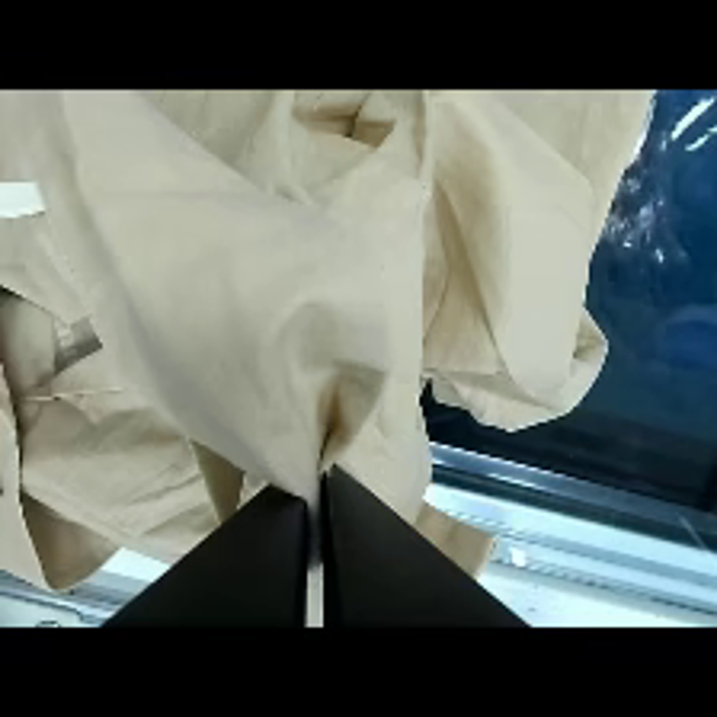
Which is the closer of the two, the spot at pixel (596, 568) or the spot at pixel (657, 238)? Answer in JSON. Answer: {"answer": "spot at pixel (657, 238)"}
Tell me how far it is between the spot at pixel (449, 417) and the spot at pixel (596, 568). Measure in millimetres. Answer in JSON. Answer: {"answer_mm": 129}
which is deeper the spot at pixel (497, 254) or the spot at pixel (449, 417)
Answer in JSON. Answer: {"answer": "spot at pixel (449, 417)"}
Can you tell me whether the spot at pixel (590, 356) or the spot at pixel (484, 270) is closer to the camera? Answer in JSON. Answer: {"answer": "spot at pixel (484, 270)"}
